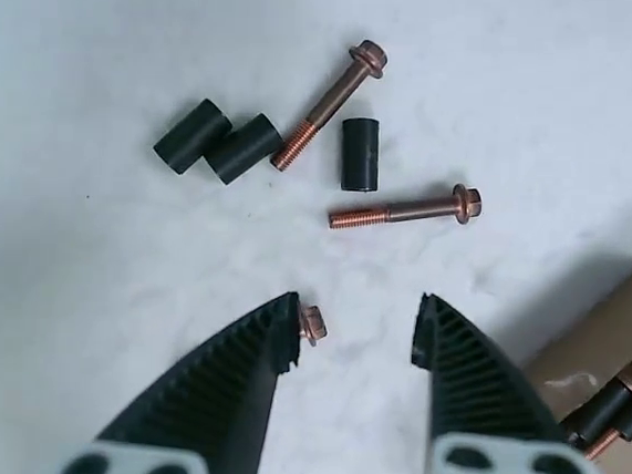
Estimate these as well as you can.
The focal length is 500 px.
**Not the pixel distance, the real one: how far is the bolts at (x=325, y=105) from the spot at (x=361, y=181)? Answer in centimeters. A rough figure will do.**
About 4 centimeters

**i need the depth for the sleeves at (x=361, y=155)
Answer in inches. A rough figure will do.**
About 9 inches

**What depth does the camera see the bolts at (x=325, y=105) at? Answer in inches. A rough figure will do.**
About 9 inches

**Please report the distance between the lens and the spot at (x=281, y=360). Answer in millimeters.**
About 120 millimeters

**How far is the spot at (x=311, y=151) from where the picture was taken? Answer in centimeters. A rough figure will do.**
About 24 centimeters

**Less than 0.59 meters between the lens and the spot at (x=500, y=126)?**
Yep

